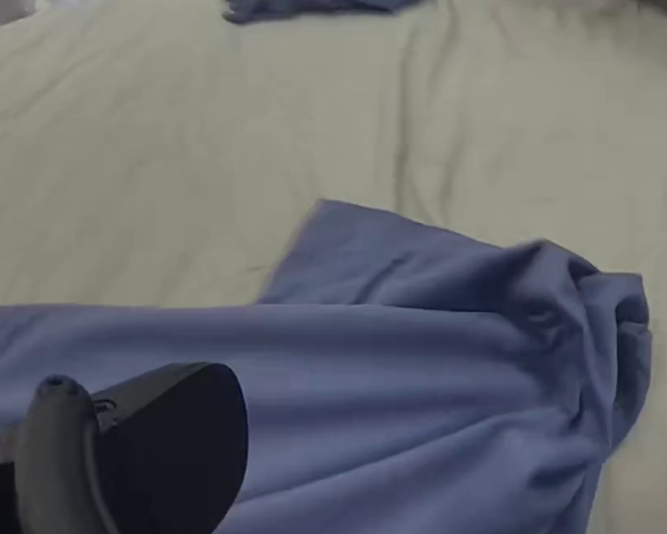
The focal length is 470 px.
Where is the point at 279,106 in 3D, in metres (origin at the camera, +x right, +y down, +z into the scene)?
(-0.060, -0.157, 0.466)

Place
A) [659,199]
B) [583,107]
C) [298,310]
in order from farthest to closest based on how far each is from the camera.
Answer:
[583,107], [659,199], [298,310]

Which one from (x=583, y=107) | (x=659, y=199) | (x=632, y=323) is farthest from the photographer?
(x=583, y=107)

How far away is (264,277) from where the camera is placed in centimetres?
32.2

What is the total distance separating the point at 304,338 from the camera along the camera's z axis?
267 millimetres

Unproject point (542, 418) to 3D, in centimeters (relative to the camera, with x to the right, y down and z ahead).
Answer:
(9.8, 8.1, 21.8)

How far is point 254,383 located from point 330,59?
0.412m

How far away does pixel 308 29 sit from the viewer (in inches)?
23.72

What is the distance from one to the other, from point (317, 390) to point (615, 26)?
75.1 centimetres

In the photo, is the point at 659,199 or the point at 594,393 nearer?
the point at 594,393

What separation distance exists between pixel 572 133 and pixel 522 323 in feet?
0.907

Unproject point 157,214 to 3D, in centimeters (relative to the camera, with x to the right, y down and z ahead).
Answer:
(-14.0, -3.4, 36.7)

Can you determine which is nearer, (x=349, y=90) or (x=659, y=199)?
(x=659, y=199)

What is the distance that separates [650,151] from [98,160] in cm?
54.3

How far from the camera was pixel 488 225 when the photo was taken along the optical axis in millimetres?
338

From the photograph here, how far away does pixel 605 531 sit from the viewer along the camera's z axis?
19.2 centimetres

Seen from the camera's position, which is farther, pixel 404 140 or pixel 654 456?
pixel 404 140

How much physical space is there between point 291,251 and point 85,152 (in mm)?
255

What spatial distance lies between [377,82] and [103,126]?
0.990ft

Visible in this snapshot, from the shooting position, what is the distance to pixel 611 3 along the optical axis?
2.252ft

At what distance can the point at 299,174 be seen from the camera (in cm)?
39.2

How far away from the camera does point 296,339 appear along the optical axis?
0.269 m

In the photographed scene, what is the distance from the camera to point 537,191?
14.21 inches
